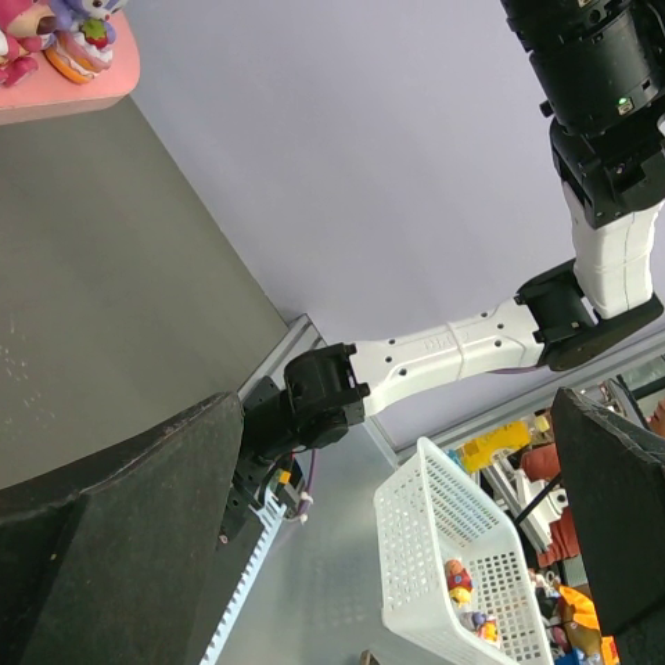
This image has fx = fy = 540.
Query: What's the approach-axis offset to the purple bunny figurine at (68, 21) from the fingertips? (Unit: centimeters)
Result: Roughly 20.0 cm ahead of the tips.
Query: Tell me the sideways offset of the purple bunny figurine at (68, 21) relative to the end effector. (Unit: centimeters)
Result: 15.9 cm to the left, more or less.
